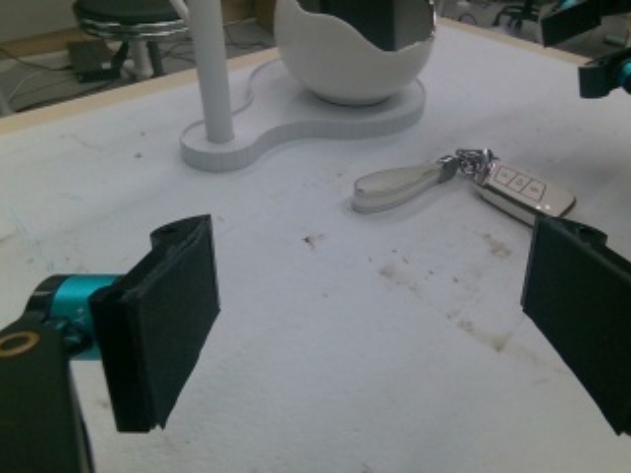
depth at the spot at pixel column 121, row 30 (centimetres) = 100
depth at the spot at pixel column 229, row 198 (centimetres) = 29
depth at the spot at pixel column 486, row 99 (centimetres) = 43
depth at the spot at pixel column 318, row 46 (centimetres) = 32
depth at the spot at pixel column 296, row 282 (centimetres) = 24
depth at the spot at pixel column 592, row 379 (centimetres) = 8
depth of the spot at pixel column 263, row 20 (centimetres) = 266
